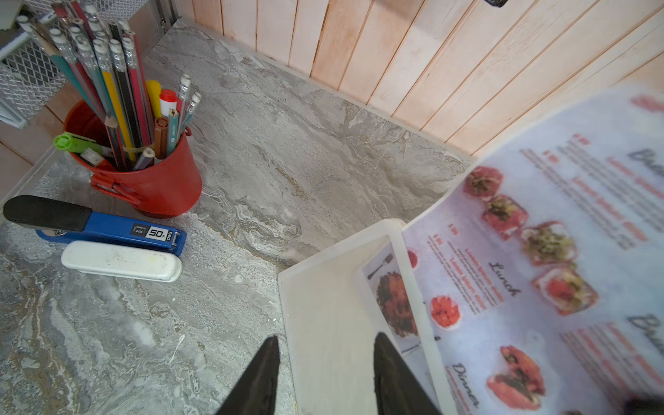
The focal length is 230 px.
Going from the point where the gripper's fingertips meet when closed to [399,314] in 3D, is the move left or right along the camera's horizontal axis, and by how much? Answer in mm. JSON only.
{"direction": "right", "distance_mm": 46}

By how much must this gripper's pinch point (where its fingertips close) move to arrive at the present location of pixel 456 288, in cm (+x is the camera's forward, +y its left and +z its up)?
(3.1, -7.0, 1.2)

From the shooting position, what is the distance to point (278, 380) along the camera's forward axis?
11.34 inches

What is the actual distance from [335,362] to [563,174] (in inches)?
8.01

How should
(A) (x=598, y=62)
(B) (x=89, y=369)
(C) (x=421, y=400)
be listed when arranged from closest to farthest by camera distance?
(C) (x=421, y=400) → (B) (x=89, y=369) → (A) (x=598, y=62)

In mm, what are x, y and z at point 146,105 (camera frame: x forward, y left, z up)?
(218, 168, 94)

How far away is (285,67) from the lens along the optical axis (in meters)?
0.470

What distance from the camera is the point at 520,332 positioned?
11.2cm

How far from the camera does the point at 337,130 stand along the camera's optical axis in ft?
1.457

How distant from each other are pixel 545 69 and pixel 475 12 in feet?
0.529

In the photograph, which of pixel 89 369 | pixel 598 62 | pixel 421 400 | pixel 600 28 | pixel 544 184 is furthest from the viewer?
pixel 598 62

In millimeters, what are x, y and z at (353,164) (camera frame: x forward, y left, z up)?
(431, -51, 83)

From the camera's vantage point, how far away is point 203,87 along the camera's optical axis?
39.4 cm

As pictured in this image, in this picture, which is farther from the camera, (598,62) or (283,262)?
(598,62)

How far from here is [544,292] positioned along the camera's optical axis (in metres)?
0.105

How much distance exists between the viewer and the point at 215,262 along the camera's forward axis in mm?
311

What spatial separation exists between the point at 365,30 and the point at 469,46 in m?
0.174

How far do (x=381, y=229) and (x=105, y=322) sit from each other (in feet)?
1.044

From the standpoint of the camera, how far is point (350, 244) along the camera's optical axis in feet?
0.643

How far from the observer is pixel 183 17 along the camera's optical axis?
43.1cm

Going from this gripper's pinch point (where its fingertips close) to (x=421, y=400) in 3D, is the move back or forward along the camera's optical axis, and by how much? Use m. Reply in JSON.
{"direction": "back", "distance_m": 0.034}

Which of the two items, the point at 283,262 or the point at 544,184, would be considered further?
the point at 283,262

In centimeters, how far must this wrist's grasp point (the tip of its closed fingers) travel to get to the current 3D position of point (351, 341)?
10.8

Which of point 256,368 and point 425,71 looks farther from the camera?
point 425,71

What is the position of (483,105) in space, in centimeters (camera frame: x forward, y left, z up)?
(45.9, -31.0, 19.8)

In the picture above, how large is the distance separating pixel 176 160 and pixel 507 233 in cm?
28.1

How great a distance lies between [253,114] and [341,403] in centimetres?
39.9
